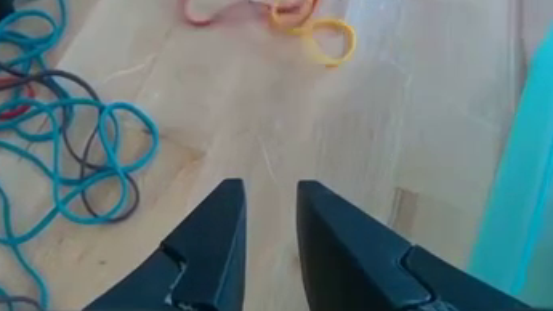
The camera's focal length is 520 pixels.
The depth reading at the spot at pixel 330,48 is 28 cm.
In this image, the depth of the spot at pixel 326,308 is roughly 9 cm.
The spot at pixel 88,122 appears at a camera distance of 24 cm.
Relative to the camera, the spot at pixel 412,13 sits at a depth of 30 cm.
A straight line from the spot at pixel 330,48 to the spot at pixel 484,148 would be 9 cm long.
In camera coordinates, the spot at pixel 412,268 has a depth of 7 cm.
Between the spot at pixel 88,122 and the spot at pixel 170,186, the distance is 5 cm.
